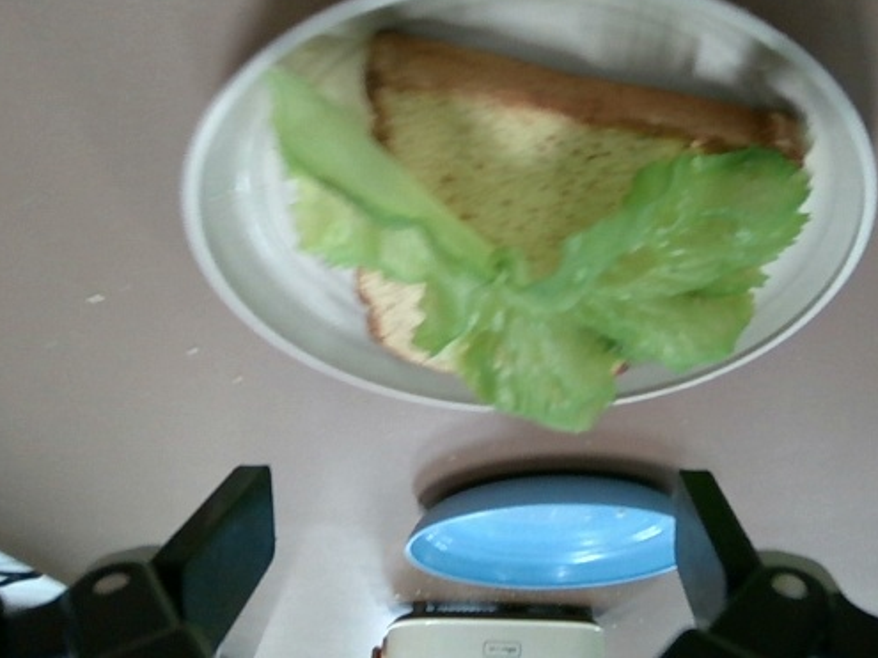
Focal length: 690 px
Q: Quick one: lateral offset from the jaws to the lettuce leaf seen at <651, 286>? Answer in inches.
A: Right: 2 inches.
Q: whats the distance gripper tips -> the plate seen at <616, 23>
Answer in inches.
A: 4 inches.
Q: How much distance separates the camera from the lettuce leaf seen at <651, 286>? Answer in inches.
A: 8 inches.
